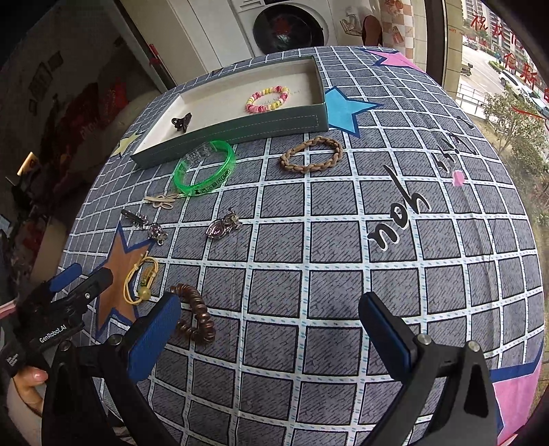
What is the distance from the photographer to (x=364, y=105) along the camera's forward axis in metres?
0.213

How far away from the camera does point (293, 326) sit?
0.132 meters

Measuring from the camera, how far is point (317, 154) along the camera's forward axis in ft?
0.634

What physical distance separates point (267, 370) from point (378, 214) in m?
0.141

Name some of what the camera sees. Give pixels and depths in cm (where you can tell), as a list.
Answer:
- brown spiral hair tie (198, 314)
- braided tan bracelet (311, 154)
- worktop (343, 241): 14.8 cm

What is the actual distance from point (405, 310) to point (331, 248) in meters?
0.071

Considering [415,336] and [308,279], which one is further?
[308,279]

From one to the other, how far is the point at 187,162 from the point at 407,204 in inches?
9.48

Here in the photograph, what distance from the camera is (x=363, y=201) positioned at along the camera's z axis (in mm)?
157

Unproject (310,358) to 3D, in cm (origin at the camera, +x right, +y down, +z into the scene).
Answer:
(2.8, 8.1, 11.9)

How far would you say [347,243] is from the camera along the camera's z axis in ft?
0.480

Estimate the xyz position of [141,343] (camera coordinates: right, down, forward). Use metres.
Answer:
(-0.051, 0.044, 0.065)

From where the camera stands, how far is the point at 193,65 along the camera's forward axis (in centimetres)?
90.2

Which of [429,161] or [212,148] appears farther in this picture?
[212,148]

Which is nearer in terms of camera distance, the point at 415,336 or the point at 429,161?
the point at 415,336

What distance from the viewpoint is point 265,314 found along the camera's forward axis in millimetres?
140

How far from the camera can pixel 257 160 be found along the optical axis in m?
0.213

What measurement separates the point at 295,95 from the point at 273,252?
0.238m
